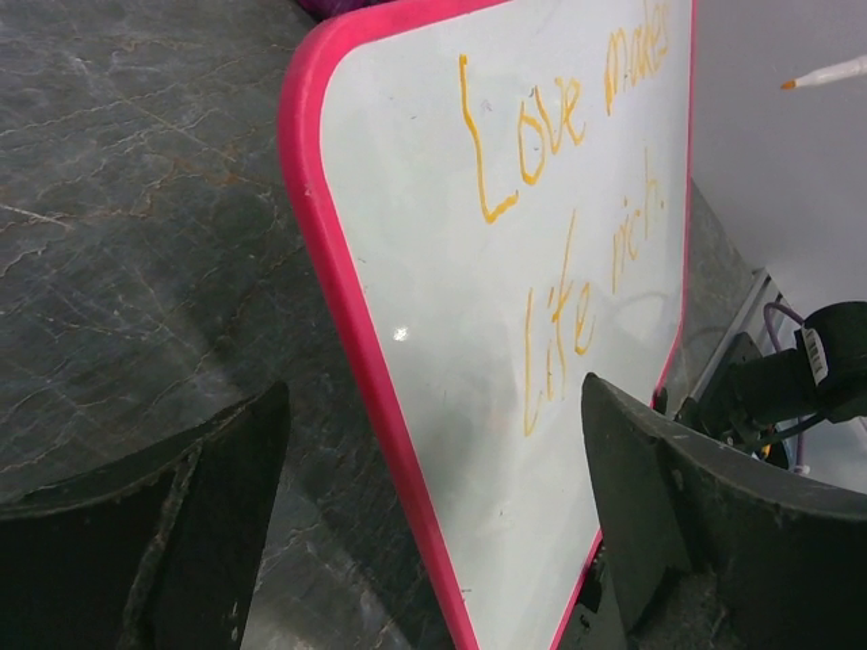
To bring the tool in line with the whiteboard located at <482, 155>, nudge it right.
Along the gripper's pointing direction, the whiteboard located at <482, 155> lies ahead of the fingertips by four centimetres.
